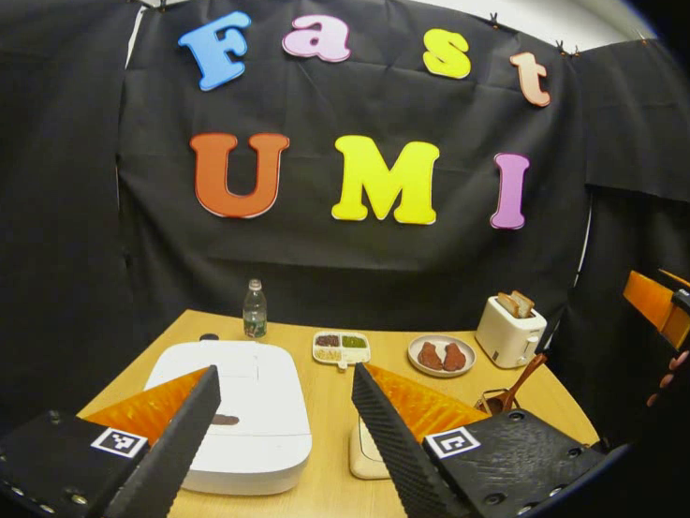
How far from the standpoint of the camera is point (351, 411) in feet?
1.704

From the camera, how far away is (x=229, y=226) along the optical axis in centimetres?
86.6

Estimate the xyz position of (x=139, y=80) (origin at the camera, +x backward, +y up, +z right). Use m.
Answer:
(-0.664, 0.700, -0.683)

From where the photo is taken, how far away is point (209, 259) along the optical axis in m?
0.880

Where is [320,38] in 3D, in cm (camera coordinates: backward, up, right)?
(-71.2, 79.7, -4.2)

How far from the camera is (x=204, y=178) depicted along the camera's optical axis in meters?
0.825

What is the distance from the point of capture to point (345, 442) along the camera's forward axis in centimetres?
43.6

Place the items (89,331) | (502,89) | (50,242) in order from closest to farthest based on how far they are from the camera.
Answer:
1. (50,242)
2. (89,331)
3. (502,89)

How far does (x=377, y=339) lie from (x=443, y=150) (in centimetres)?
66.8

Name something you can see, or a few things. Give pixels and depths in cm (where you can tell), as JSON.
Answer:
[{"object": "white rice cooker", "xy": [252, 441]}, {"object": "table", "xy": [345, 497]}, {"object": "water bottle", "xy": [256, 309]}, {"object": "divided dish", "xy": [341, 347], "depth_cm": 74.0}, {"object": "cream rice tray", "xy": [363, 453], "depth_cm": 35.9}]

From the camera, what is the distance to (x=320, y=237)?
90.7cm

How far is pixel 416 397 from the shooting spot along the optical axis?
112 mm

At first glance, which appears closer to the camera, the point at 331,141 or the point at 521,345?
the point at 521,345

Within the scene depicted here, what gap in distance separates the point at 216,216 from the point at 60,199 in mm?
503

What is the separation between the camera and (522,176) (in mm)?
824

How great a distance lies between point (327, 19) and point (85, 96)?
0.839 metres

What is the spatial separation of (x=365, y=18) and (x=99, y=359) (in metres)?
1.580

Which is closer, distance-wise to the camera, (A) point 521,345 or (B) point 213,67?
(A) point 521,345
